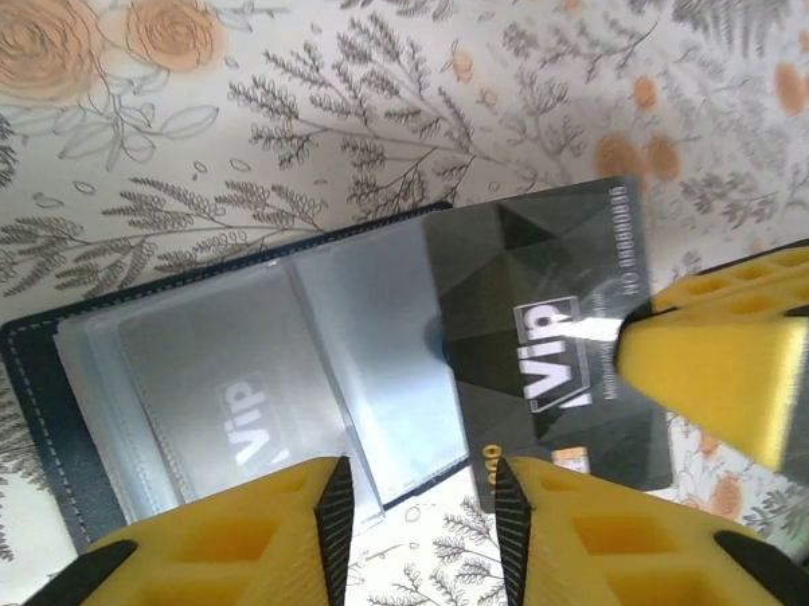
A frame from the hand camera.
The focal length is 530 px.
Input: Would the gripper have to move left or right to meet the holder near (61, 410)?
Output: Left.
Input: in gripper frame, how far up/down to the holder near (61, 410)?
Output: Down by 2.2 cm.
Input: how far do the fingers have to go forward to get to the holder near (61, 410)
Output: 4.6 cm.
